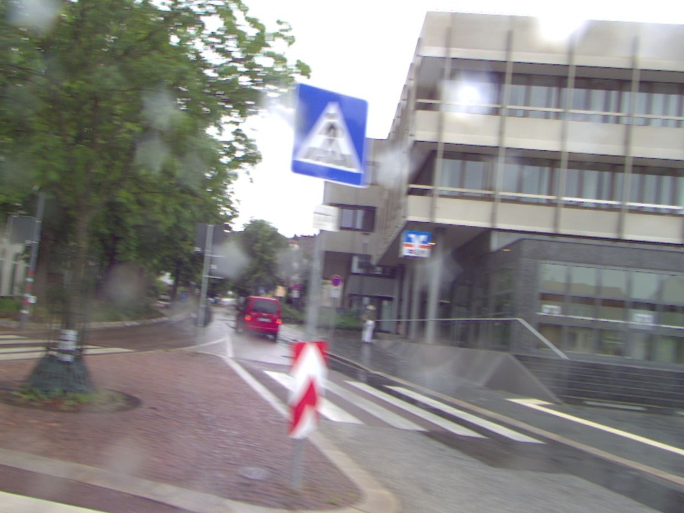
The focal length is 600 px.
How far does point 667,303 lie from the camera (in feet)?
71.5

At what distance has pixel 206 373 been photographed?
12.0m

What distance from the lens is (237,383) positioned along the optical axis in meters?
11.2

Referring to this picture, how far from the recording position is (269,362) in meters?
16.8

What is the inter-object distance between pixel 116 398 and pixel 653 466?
7.53 m

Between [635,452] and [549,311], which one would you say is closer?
[635,452]

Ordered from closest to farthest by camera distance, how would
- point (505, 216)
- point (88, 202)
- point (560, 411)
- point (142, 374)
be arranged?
point (88, 202) → point (142, 374) → point (560, 411) → point (505, 216)

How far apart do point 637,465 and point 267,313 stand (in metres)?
19.5

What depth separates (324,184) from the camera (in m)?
5.05

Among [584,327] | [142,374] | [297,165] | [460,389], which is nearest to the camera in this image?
[297,165]

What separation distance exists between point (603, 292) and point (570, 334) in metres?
3.61

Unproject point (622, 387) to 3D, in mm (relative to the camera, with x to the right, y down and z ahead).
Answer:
(6735, 3110, 15257)

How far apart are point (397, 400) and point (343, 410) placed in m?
2.80

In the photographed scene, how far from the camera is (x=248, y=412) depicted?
8.25 m

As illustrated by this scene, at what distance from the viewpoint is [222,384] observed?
35.3ft

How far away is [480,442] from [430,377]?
29.0 feet

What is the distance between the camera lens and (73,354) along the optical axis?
698 centimetres

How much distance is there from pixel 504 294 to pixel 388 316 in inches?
926

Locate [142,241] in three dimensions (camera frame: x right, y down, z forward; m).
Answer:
(-9.26, -0.67, 27.04)

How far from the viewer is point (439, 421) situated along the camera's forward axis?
10.4 m

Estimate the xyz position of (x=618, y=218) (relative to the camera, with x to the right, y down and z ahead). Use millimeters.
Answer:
(11081, -1393, 26123)

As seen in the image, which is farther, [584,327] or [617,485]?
[584,327]

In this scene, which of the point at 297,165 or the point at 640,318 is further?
the point at 640,318
